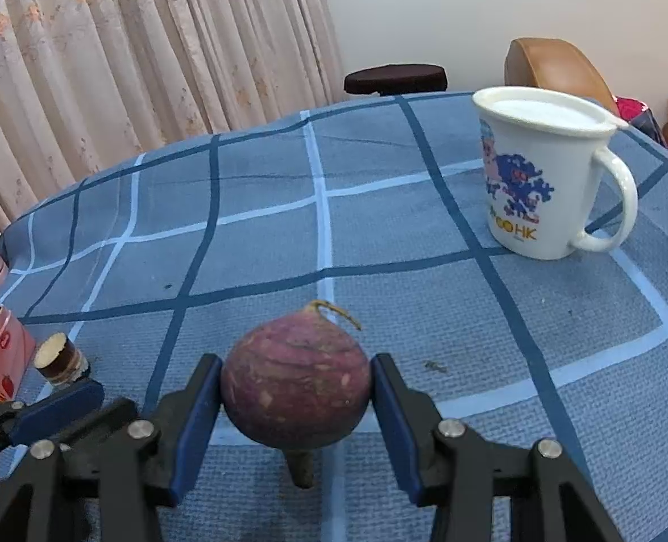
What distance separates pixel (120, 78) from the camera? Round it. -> 97 cm
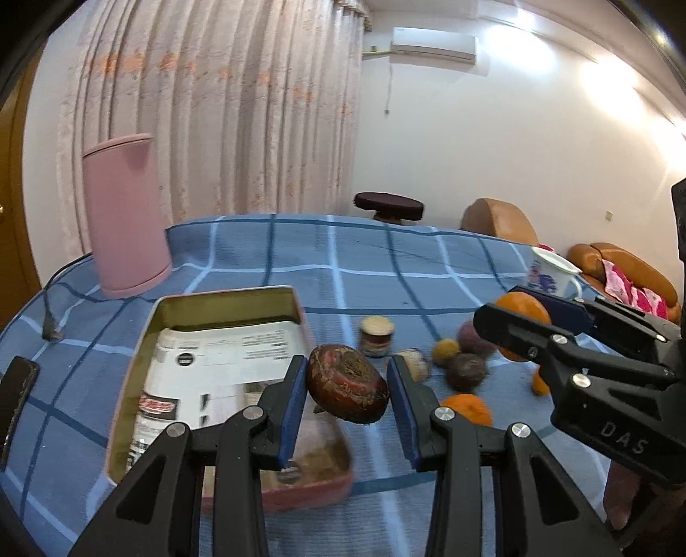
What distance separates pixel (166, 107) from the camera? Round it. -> 63 cm
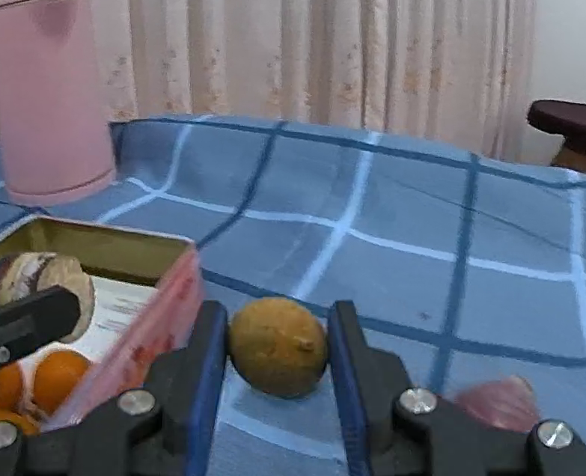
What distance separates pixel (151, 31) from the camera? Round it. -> 104 cm
